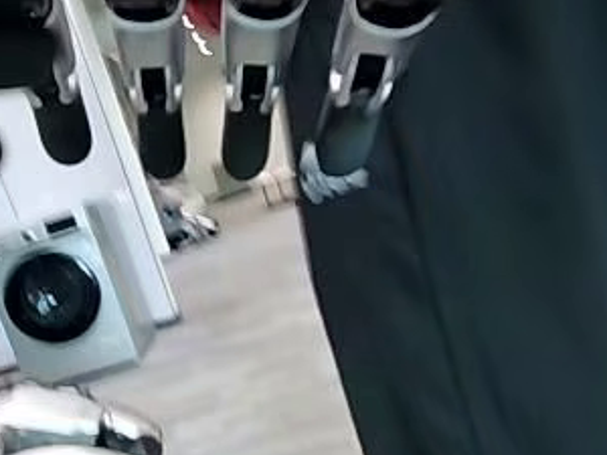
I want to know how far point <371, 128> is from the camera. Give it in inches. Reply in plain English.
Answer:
The distance from the camera to point <371, 128> is 6.3 inches.
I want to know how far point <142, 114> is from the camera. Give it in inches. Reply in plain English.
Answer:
The distance from the camera to point <142, 114> is 6.3 inches.
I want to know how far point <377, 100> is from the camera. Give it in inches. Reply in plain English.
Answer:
The distance from the camera to point <377, 100> is 6.0 inches.
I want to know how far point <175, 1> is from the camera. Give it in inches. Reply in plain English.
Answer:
The distance from the camera to point <175, 1> is 5.3 inches.
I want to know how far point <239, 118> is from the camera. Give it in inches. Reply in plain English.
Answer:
The distance from the camera to point <239, 118> is 6.7 inches.
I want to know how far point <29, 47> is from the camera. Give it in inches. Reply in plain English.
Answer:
The distance from the camera to point <29, 47> is 2.5 inches.
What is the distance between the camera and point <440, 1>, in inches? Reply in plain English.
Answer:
From where the picture was taken, point <440, 1> is about 4.5 inches away.
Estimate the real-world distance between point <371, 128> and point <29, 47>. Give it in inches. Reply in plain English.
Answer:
Point <29, 47> lies at a distance from point <371, 128> of about 4.2 inches.
